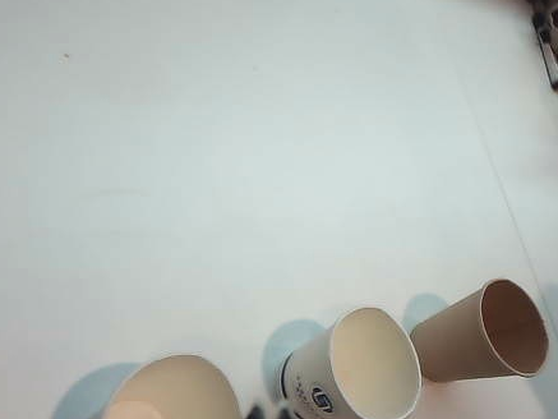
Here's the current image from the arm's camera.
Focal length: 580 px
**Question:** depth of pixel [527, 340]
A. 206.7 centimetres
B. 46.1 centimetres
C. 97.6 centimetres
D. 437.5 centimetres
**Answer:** B

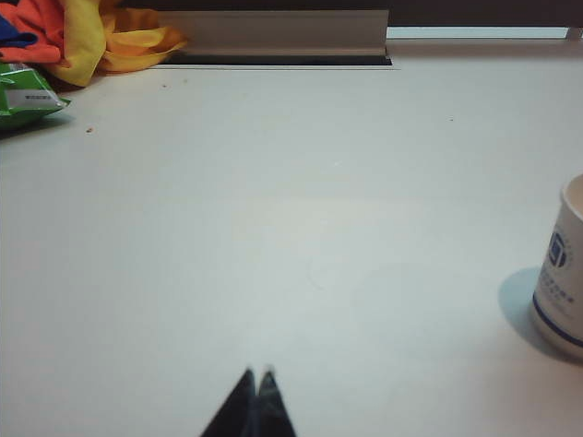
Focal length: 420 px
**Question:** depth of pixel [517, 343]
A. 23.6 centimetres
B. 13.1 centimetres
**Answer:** A

